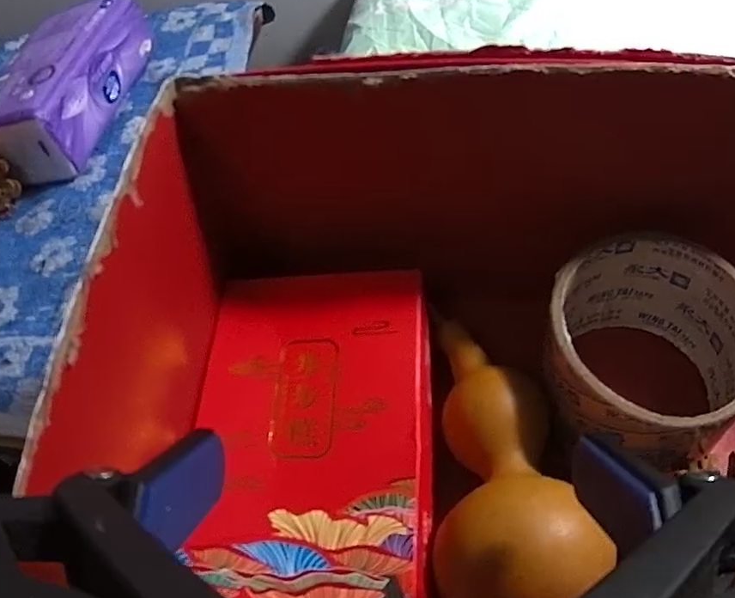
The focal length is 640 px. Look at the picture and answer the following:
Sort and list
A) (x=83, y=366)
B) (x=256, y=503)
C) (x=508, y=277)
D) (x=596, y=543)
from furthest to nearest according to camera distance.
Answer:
(x=508, y=277) > (x=256, y=503) > (x=596, y=543) > (x=83, y=366)

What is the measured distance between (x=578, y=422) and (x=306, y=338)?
103 mm

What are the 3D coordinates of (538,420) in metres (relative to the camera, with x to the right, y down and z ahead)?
(0.059, 0.043, 0.214)

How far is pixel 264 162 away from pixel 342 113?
0.036m

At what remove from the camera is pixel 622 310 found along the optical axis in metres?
0.261

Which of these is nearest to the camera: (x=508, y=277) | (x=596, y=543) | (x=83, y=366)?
(x=83, y=366)

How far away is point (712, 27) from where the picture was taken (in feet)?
1.355

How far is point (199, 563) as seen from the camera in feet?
0.620

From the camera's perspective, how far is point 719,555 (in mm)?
74

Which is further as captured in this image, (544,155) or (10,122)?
(10,122)

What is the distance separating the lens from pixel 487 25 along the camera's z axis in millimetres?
435

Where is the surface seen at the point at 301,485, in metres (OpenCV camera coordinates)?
(-0.022, 0.061, 0.203)

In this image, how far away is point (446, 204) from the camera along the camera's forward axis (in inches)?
9.17

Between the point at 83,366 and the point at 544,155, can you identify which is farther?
the point at 544,155

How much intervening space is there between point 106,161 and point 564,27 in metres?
0.343

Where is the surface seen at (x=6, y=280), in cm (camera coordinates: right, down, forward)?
(-23.2, -1.1, 36.4)

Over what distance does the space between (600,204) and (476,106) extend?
65 mm

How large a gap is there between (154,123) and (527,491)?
0.531 ft

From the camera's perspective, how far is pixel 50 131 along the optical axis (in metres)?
0.372

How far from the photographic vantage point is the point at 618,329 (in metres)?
0.269

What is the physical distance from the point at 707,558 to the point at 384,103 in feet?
0.549

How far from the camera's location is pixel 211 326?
241 mm

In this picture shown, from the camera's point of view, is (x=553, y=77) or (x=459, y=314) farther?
(x=459, y=314)
